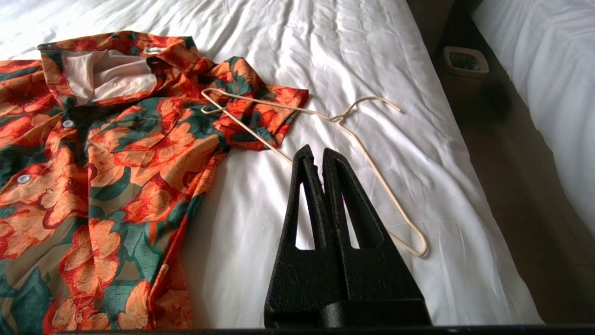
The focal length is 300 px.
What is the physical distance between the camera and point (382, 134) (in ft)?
1.436

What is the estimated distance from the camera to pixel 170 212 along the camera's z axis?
0.307 m

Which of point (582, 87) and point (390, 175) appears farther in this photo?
point (582, 87)

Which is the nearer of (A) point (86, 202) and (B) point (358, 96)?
(A) point (86, 202)

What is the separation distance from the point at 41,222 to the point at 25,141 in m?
0.149

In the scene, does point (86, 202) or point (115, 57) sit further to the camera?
point (115, 57)

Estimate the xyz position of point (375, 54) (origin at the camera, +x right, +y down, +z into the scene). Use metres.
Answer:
(0.159, -0.238, 0.618)

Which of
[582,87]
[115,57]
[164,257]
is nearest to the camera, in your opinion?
[164,257]

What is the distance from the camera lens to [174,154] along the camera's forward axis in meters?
0.390

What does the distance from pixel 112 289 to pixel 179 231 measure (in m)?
0.072

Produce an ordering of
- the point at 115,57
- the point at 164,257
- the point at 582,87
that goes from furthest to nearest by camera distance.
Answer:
1. the point at 582,87
2. the point at 115,57
3. the point at 164,257

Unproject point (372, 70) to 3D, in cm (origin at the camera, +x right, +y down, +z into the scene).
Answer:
(14.2, -18.7, 57.1)

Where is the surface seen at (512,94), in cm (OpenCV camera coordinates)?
(74.3, -25.9, 103.0)

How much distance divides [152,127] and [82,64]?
0.702 ft

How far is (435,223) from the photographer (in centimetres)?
33.5

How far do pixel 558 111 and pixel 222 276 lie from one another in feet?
3.007

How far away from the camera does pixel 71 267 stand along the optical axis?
0.932 ft

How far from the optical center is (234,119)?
1.473 feet

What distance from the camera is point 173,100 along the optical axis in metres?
0.470

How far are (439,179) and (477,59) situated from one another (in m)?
1.006

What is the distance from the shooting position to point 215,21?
2.339ft

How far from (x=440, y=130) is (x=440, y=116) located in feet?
0.124

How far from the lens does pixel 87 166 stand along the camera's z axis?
381 millimetres
